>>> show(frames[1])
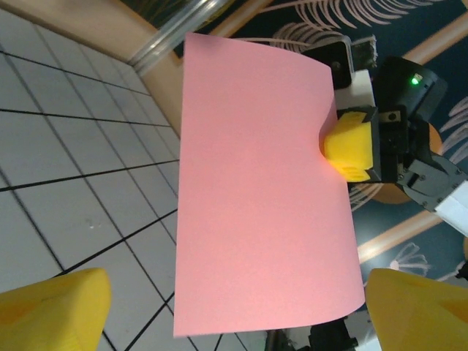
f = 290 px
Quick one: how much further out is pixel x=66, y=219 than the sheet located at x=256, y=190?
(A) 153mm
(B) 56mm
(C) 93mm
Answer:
A
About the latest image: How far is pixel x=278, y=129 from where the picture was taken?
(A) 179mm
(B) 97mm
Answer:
A
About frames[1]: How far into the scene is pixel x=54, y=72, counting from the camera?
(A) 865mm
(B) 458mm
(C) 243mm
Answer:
B
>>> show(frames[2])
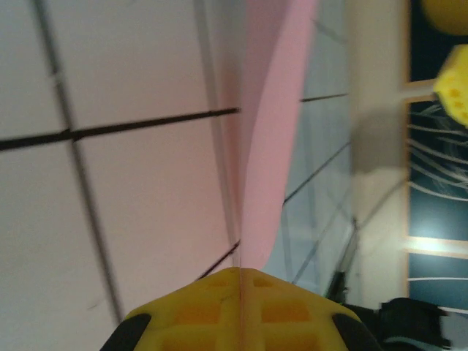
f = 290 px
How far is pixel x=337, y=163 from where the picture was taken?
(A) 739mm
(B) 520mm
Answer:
B
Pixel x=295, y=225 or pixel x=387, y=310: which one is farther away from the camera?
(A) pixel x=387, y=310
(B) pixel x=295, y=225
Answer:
A
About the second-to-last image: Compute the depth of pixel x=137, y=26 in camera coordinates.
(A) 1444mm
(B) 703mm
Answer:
B
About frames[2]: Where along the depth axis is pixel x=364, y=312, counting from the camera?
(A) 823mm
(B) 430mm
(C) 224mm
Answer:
B
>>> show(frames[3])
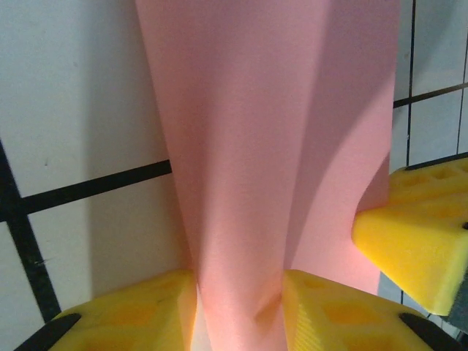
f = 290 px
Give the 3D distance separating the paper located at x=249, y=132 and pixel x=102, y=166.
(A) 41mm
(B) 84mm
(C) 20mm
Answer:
A
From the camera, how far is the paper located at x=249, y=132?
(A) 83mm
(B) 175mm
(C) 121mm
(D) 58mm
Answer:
A
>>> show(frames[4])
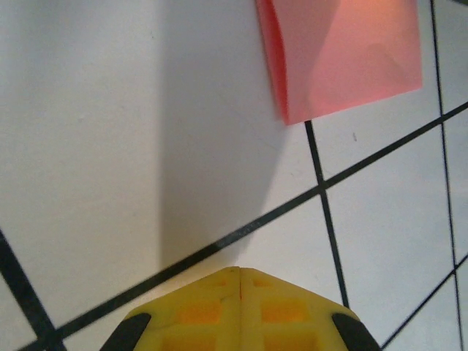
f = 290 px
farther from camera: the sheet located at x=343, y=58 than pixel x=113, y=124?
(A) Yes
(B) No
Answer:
A
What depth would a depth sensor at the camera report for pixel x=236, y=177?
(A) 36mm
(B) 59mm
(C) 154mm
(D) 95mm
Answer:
D
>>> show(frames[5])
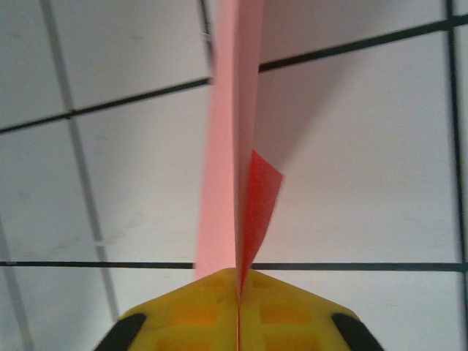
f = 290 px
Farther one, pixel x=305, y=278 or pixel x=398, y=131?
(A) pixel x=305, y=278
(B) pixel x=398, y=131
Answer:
A
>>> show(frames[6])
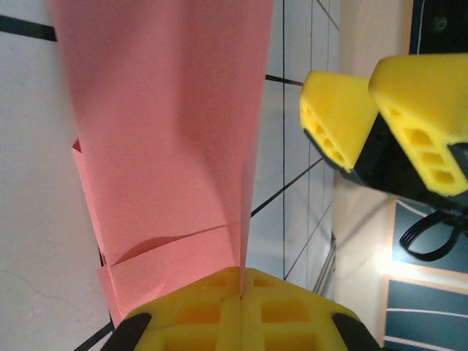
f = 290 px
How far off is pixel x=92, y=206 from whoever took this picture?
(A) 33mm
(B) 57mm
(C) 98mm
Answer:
C
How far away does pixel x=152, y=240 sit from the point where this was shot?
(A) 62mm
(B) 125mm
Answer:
B
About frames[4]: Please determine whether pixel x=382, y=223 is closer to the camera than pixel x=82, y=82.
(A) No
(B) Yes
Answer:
A
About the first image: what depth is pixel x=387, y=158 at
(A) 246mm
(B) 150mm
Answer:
A
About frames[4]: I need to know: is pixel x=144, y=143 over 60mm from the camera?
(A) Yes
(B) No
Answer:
A
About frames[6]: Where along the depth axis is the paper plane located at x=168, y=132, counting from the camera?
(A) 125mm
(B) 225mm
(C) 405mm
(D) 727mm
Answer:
A
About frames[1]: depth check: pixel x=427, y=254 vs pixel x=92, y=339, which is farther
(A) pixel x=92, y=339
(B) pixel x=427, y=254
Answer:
B
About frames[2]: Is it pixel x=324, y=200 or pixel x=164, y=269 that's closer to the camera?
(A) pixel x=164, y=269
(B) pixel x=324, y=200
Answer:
A
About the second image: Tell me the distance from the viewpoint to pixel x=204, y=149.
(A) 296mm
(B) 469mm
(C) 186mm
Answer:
C
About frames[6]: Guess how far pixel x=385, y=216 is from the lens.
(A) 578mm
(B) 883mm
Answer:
A
